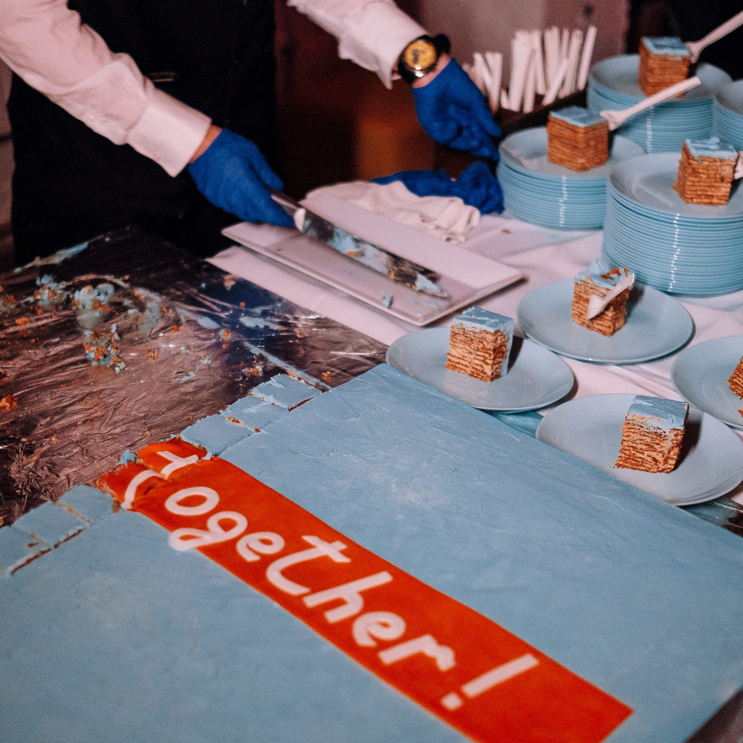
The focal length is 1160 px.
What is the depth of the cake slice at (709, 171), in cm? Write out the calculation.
Endpoints: (709, 137), (709, 205)
Real size ≈ 7.7 cm
Size in the image = 205 - 137 = 68 px
Distance from the camera = focal length * real size / size in the image = 1160 * 7.7 / 68 = 131.4 cm
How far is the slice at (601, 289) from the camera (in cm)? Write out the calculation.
Endpoints: (609, 269), (609, 336)
Real size ≈ 7.5 cm
Size in the image = 336 - 269 = 67 px
Distance from the camera = focal length * real size / size in the image = 1160 * 7.5 / 67 = 129.9 cm
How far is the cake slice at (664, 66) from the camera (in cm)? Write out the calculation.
Endpoints: (650, 36), (650, 96)
Real size ≈ 7.8 cm
Size in the image = 96 - 36 = 60 px
Distance from the camera = focal length * real size / size in the image = 1160 * 7.8 / 60 = 150.8 cm
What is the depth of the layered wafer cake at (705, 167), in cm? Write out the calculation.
Endpoints: (712, 137), (712, 205)
Real size ≈ 7.8 cm
Size in the image = 205 - 137 = 68 px
Distance from the camera = focal length * real size / size in the image = 1160 * 7.8 / 68 = 133.1 cm
